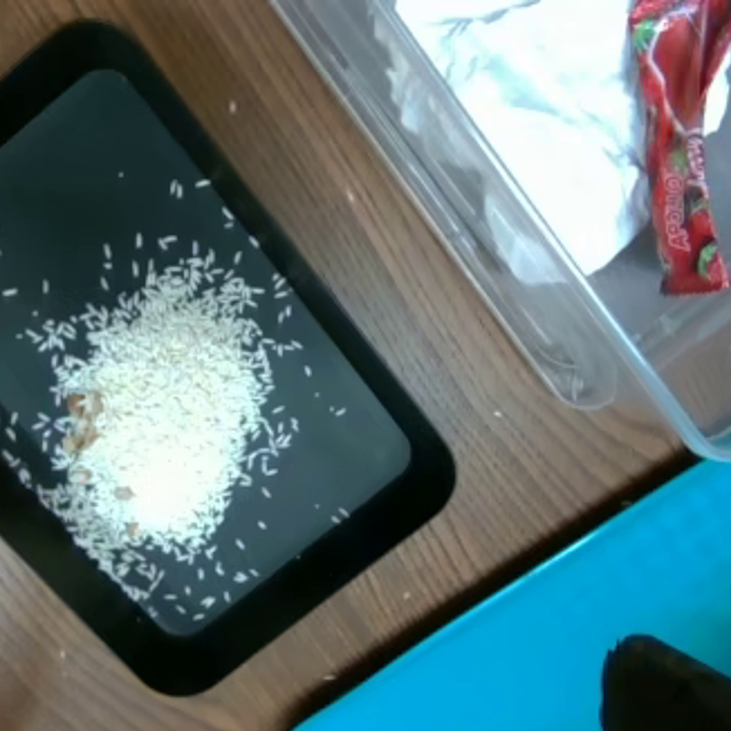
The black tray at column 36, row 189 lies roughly 30 cm from the fingertips.
